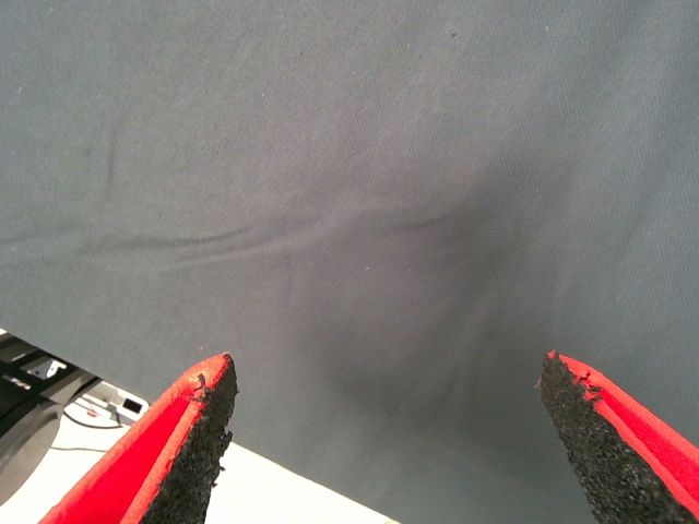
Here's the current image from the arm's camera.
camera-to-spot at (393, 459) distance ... 0.19 metres.
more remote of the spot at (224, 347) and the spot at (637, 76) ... The spot at (224, 347).
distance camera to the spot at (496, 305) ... 0.16 metres.
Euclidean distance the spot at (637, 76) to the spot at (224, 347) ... 0.18 metres.
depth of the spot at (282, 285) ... 0.17 metres.
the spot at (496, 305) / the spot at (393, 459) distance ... 0.09 metres.
